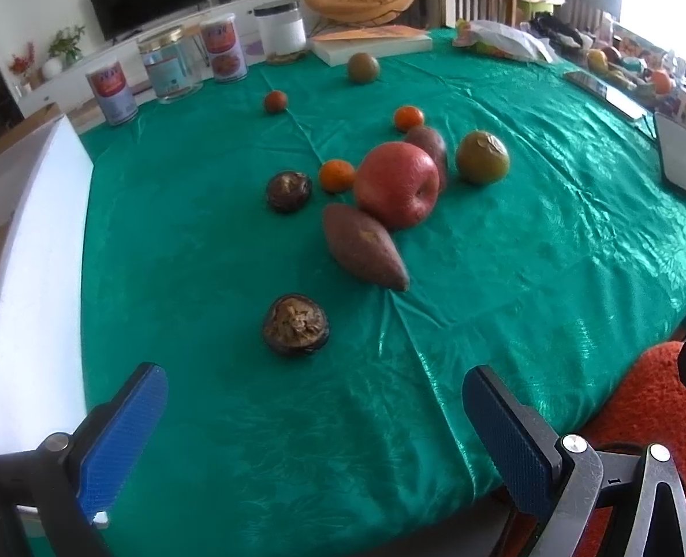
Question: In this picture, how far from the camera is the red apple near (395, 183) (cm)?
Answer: 24.0 centimeters

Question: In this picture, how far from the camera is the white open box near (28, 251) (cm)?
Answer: 19.7 centimeters

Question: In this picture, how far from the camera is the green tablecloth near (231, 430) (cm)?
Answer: 19.9 centimeters

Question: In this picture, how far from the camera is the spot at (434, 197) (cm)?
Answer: 26.9 centimeters

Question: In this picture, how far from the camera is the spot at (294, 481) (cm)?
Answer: 17.9 centimeters

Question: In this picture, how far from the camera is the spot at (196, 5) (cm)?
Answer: 201.8 centimeters

